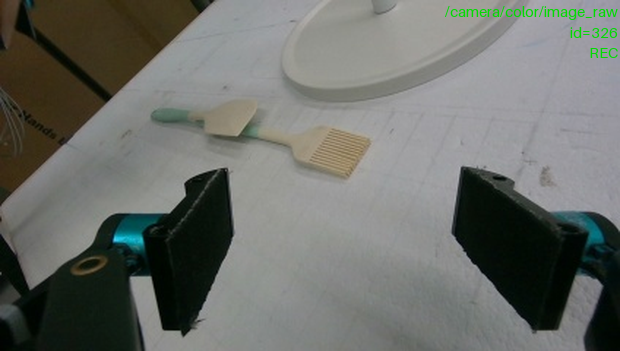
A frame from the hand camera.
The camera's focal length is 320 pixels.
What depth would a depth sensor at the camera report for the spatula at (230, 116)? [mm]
270

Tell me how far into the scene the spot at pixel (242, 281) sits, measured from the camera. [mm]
176

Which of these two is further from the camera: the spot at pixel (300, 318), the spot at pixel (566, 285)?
spot at pixel (300, 318)

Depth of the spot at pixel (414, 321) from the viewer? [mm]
125

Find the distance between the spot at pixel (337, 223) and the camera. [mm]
171

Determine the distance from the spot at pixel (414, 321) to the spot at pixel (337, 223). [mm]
62

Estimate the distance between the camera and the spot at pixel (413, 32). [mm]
229

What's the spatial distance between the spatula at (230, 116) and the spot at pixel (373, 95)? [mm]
123

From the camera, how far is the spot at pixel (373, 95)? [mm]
220

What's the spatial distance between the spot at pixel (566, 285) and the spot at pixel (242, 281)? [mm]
148

